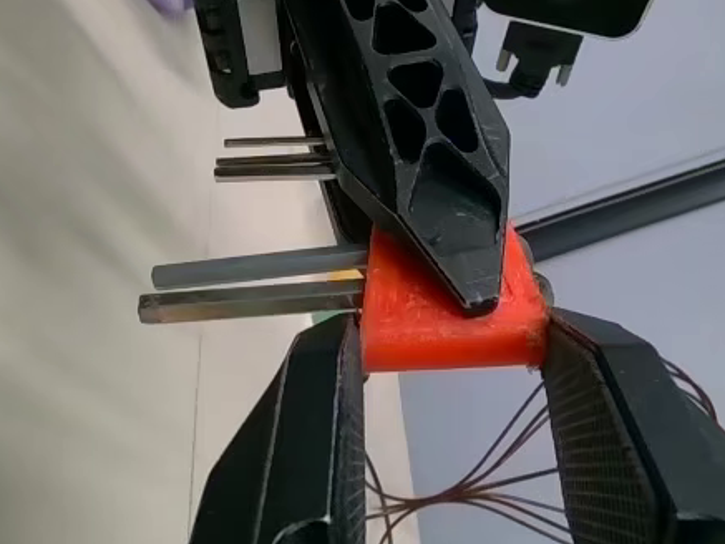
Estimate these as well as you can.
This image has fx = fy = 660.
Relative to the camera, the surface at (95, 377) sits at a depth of 0.29 metres.
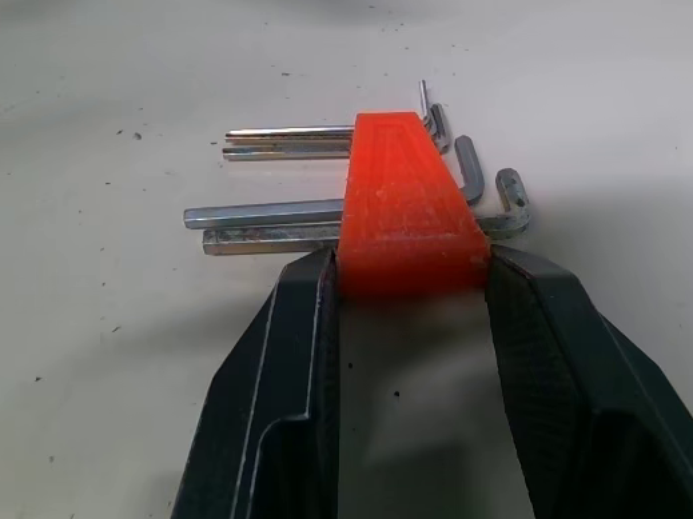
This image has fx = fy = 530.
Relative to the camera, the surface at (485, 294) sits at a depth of 0.09 metres.
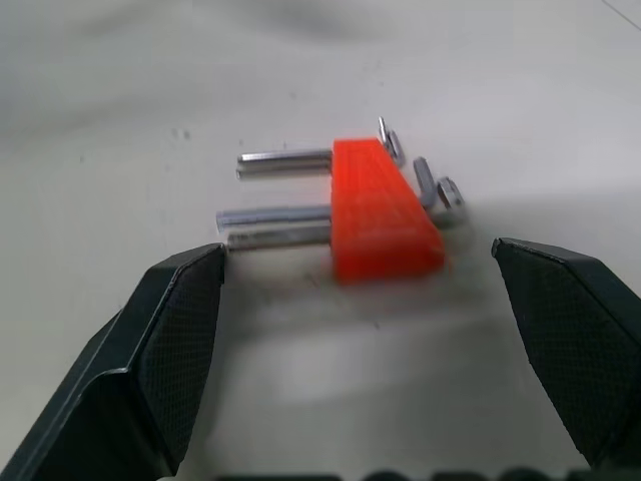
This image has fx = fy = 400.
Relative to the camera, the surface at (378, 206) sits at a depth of 0.10 metres.
